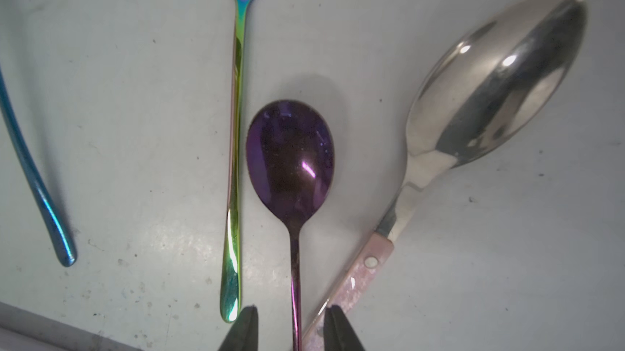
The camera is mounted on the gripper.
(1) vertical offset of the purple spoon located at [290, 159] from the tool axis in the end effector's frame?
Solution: up by 1.9in
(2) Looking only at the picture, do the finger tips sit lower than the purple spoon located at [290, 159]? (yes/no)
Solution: yes
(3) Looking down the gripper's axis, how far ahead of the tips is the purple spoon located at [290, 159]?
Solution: about 1.3in
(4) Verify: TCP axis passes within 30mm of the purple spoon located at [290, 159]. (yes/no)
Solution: no
